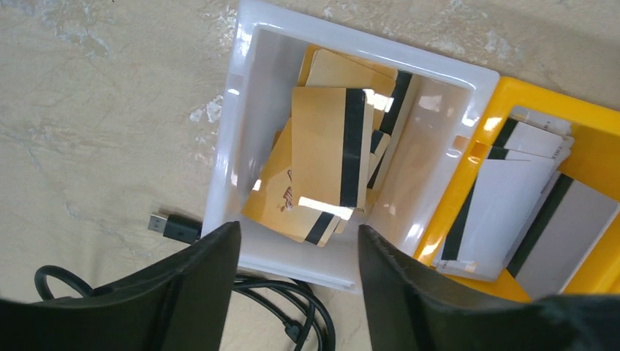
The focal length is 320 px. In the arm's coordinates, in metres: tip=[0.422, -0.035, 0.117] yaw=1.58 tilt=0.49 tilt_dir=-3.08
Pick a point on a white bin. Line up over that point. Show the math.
White bin: pixel (276, 31)
Going straight down, the gripper lands at: (305, 172)
Error right in the image ≈ -0.009 m
Error up in the image ≈ 0.087 m
Image right, in the arm's axes = (cos(yaw), sin(yaw)) = (cos(1.58), sin(1.58)) = (-0.009, 1.000)
Image up, in the arm's axes = (-sin(yaw), cos(yaw)) = (-1.000, -0.009)
Move = error right · image right + error up · image up = -0.009 · (-0.009, 1.000) + 0.087 · (-1.000, -0.009) = (-0.087, -0.010) m
Goal = tip + move = (0.422, -0.035) + (-0.087, -0.010) = (0.335, -0.045) m
Distance to move = √((-0.087)² + (-0.010)²) = 0.088 m
Lined up to begin with (within 0.02 m)? 0.088 ≥ 0.02, so no
